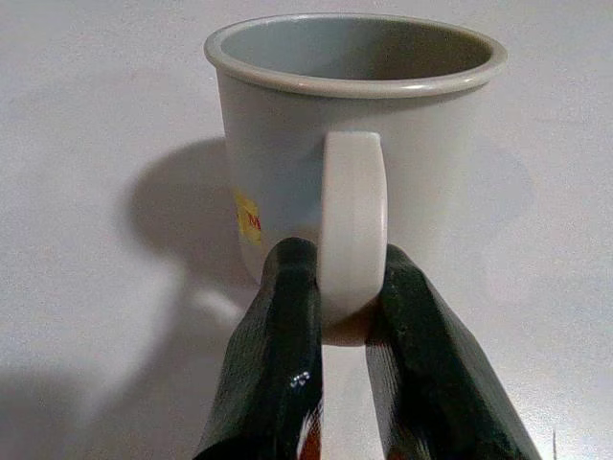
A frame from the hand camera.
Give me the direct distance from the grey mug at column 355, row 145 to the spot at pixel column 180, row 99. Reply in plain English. The distance of the grey mug at column 355, row 145 from the spot at pixel column 180, row 99 is about 15.3cm.
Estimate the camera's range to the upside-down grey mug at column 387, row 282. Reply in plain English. I'd need a view that shows the upside-down grey mug, and this one doesn't.
